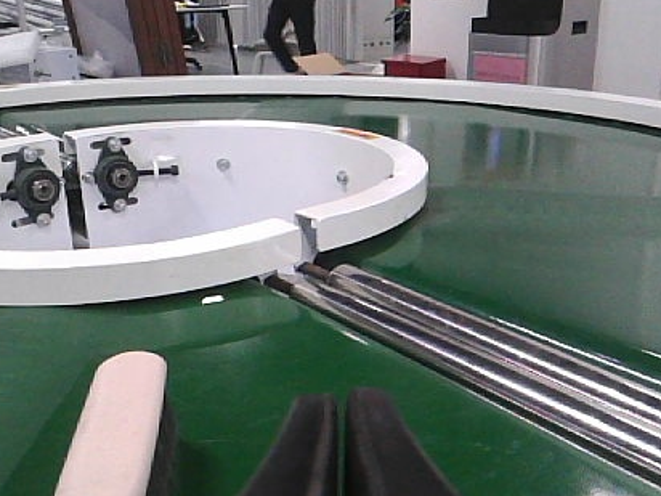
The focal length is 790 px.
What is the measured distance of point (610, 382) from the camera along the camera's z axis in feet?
1.657

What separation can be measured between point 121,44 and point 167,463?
1.907m

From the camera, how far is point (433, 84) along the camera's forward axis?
155.9 cm

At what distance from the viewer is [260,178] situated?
1143 mm

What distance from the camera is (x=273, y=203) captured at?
1137mm

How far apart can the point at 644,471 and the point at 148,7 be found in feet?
6.036

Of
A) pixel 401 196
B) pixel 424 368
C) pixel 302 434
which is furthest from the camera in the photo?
pixel 401 196

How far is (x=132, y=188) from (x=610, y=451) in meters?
0.838

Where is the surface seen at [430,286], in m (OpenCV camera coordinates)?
(0.086, 0.033, 0.672)

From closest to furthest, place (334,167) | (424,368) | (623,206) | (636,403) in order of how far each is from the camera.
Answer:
(636,403) → (424,368) → (623,206) → (334,167)

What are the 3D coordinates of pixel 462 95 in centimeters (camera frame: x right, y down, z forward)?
(25.8, -29.6, 154.1)

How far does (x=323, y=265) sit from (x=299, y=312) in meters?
0.112

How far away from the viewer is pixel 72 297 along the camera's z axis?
2.028 ft

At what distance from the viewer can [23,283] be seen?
613mm

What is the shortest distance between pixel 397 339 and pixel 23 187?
0.647 m

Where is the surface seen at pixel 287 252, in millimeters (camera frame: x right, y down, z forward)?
(-36, 4, 684)

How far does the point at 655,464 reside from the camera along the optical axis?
42.1 centimetres

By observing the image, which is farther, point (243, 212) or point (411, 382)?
point (243, 212)

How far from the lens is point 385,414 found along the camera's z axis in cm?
11.1

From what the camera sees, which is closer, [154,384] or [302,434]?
[302,434]

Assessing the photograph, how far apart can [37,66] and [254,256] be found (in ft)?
4.802

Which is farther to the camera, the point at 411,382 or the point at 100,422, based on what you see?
the point at 411,382

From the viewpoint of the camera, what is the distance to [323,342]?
22.26 inches
